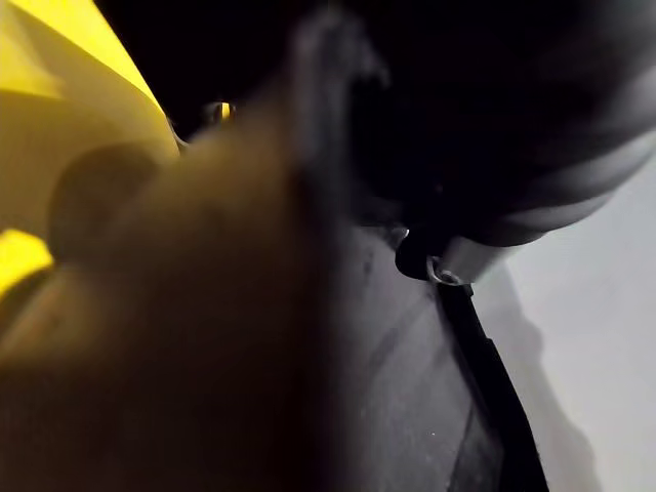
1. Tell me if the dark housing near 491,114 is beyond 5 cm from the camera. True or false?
true
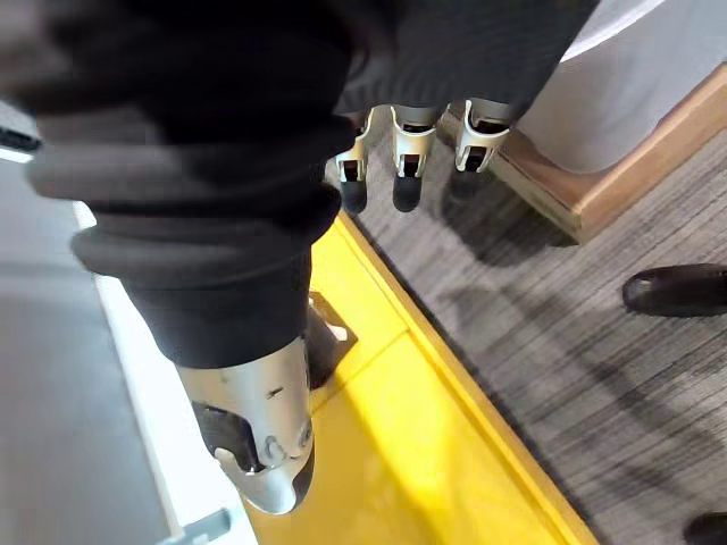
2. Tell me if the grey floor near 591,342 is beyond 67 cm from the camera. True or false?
false
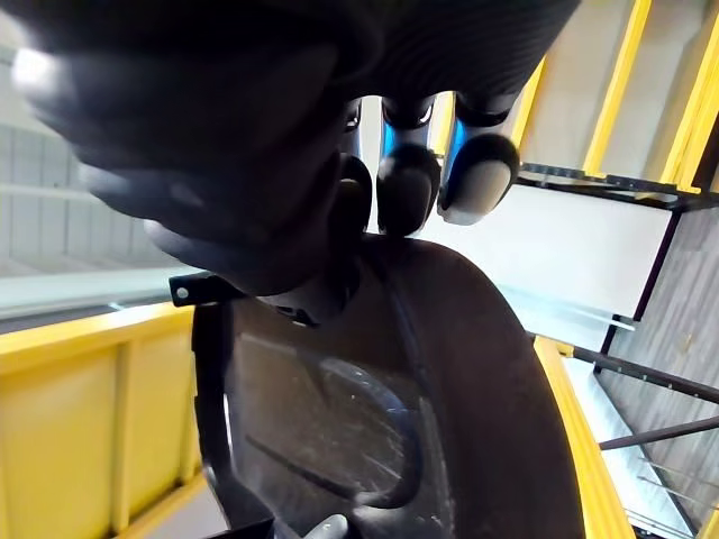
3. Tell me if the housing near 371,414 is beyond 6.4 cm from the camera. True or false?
true
